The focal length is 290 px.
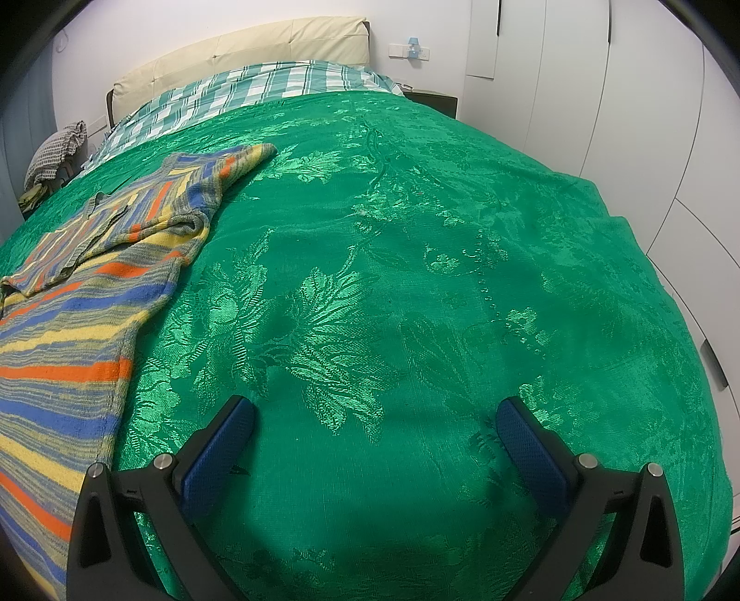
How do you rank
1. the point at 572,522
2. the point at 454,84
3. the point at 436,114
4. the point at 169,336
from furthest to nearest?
the point at 454,84 > the point at 436,114 > the point at 169,336 > the point at 572,522

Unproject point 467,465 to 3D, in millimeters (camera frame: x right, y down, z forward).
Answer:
(31, 49, 82)

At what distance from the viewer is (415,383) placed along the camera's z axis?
0.327ft

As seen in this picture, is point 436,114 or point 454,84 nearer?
point 436,114

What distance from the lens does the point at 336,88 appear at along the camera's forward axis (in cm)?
91.4

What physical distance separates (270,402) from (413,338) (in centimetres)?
5.9

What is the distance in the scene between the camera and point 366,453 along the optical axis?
84 mm

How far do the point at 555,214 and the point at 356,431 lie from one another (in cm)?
22.8

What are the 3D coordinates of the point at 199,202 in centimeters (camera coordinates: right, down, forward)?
(-12.7, -8.4, 16.6)

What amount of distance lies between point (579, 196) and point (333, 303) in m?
0.271

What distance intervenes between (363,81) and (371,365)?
1443mm

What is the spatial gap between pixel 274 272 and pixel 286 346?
0.047 m

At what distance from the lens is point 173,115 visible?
2.788 feet

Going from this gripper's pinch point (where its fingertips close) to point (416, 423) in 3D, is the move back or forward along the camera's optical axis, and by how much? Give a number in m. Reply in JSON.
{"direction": "back", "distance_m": 0.038}

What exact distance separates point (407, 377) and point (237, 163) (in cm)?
24.0

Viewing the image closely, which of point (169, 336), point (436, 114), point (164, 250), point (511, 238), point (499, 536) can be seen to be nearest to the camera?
point (499, 536)

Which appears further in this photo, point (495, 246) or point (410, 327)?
point (495, 246)

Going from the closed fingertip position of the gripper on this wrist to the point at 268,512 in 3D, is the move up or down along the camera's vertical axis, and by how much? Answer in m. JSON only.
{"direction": "down", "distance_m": 0.024}

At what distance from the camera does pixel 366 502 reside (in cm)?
7.4

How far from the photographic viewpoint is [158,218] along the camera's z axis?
0.163 m

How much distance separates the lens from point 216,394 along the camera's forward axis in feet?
0.313

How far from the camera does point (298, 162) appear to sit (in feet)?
0.803

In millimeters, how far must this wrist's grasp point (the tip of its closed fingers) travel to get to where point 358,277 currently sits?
56

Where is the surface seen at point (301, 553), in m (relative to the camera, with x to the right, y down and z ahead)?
(-0.022, 0.070, 0.062)

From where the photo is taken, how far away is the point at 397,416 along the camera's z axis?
9.2cm

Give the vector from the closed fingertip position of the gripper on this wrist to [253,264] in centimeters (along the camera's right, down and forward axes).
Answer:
(-6.4, -6.4, 0.9)

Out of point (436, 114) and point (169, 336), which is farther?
point (436, 114)
